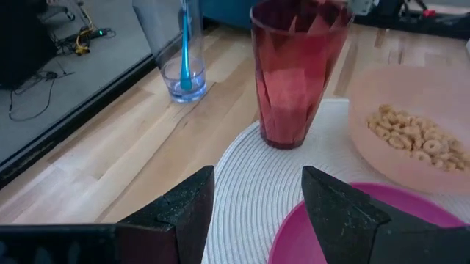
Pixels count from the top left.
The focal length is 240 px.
Operator: How far is the teal-handled spoon at x=184, y=50 from where the fingertips are? Reply in plain English.
Robot: The separation between the fingertips and the teal-handled spoon at x=184, y=50 measures 26.1 cm.
